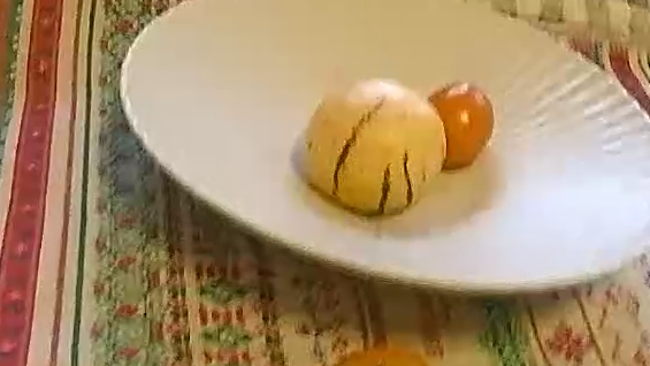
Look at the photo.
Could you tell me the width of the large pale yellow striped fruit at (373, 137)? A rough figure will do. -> 2 in.
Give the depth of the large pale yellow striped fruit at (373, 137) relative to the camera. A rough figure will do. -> 12 in.
